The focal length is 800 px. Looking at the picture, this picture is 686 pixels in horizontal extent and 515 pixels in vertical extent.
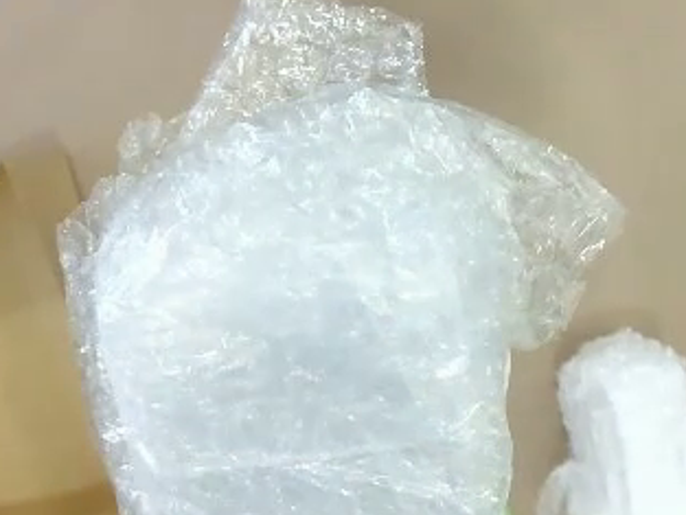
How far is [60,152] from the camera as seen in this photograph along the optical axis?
481 mm

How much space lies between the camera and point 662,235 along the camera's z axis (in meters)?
0.473

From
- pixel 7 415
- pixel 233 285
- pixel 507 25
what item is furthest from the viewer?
pixel 7 415

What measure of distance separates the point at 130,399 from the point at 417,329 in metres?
0.037

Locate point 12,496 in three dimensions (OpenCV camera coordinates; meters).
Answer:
(-0.239, 0.170, 0.523)

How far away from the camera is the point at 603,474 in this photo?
424mm

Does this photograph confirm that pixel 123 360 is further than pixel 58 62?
No

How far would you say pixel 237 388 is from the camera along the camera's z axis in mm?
95

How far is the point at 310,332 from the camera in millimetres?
94

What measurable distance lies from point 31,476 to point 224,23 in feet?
1.101

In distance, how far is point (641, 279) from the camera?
0.478 meters

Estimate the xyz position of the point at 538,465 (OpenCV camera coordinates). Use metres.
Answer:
(0.130, 0.136, 0.504)

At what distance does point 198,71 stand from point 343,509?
1.346 feet

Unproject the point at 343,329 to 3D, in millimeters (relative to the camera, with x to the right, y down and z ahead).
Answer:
(0, 9, 94)

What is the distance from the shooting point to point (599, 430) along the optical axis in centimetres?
42.0

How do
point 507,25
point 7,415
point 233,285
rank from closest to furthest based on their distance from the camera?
point 233,285 → point 507,25 → point 7,415

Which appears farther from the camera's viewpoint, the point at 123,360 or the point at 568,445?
the point at 568,445

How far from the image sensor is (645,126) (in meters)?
0.462

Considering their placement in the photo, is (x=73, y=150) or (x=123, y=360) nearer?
(x=123, y=360)

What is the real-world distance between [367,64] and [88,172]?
37.9cm

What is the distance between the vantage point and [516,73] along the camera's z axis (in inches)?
18.17

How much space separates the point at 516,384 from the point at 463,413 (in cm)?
41.3
